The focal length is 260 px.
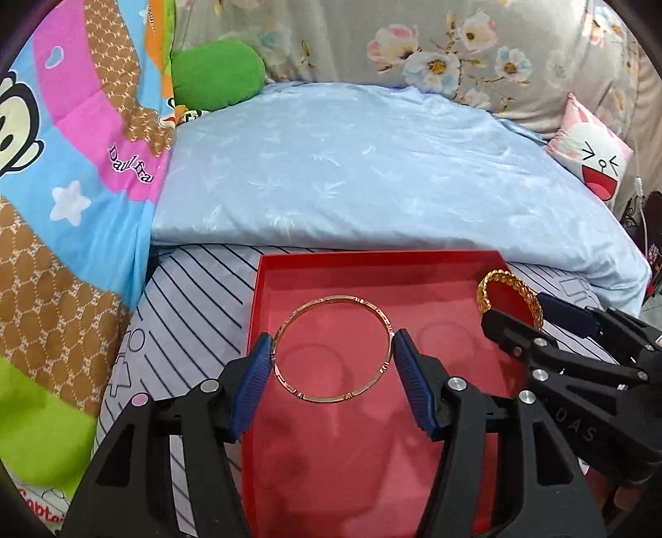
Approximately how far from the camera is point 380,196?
29.9 centimetres

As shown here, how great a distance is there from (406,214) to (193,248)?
25.9cm

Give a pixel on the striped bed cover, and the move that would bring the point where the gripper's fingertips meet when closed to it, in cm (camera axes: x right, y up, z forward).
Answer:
(195, 298), offset (-14.0, 0.4, 10.4)

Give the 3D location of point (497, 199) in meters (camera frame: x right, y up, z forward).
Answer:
(0.258, 0.108, 0.324)

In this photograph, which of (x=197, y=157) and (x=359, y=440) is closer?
(x=359, y=440)

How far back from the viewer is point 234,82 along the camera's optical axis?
1.928 feet

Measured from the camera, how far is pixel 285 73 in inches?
28.24

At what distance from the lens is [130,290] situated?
231mm

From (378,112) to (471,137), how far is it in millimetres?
259

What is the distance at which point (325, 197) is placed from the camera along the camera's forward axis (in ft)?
0.95

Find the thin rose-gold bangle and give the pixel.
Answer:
(333,349)

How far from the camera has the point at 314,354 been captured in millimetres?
204

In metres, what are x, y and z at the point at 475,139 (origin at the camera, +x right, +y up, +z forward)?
(0.377, 0.340, 0.525)

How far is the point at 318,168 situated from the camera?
33.7cm

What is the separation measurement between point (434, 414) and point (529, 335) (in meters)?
0.07

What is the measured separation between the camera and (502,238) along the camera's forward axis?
0.869 feet

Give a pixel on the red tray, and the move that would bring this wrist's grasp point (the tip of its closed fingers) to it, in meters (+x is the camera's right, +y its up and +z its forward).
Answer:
(372, 261), offset (0.039, 0.042, 0.104)

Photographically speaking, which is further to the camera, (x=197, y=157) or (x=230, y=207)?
(x=197, y=157)

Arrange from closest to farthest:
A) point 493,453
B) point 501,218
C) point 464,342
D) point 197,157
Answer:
1. point 493,453
2. point 464,342
3. point 501,218
4. point 197,157

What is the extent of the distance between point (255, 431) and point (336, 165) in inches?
13.24
